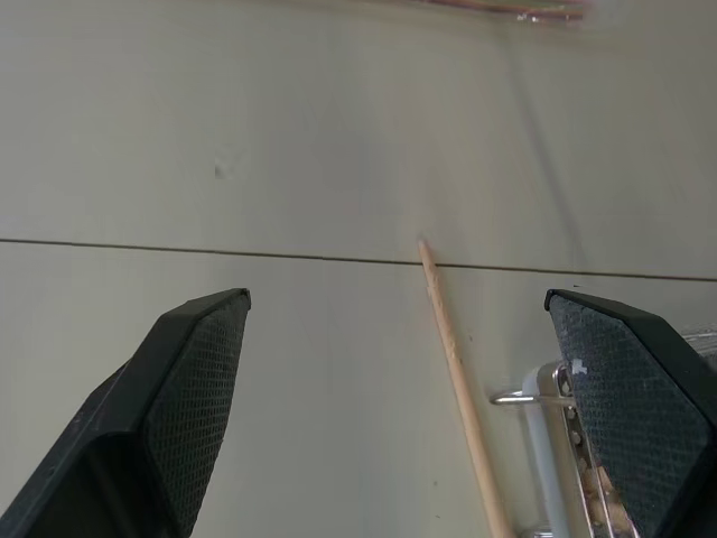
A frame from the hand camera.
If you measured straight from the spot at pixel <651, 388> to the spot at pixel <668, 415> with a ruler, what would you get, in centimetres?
0.5 centimetres.
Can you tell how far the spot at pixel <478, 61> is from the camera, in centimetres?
24.9 centimetres.
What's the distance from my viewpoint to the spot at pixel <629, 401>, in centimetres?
7.3 centimetres.
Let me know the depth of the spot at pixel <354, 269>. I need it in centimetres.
19.1 centimetres.
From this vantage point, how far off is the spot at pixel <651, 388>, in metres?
0.068 metres.
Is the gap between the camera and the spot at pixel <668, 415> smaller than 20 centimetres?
Yes.
